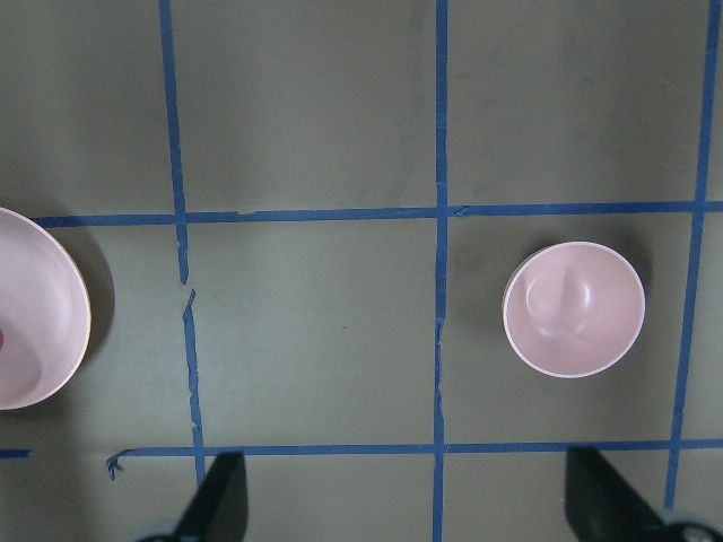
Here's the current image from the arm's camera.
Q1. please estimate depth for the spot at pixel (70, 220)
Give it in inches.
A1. 19.4 inches

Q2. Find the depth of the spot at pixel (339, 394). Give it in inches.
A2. 20.5 inches

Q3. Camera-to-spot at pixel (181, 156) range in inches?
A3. 18.9 inches

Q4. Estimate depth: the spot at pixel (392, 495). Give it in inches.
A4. 21.3 inches

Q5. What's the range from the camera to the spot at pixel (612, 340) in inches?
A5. 18.4 inches

